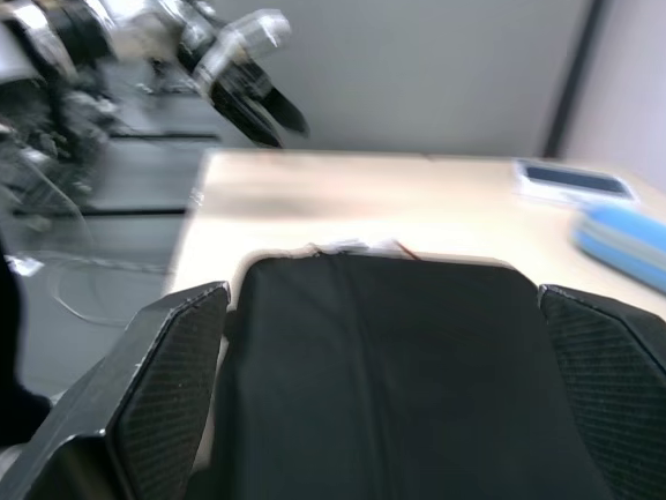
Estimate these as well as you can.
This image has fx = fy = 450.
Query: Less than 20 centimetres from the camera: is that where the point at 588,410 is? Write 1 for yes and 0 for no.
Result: 1
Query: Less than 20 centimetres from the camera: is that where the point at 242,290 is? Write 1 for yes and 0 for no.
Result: 0
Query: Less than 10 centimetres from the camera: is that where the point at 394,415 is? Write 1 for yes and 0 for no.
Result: 0
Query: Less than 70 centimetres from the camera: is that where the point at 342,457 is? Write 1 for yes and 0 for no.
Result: 1
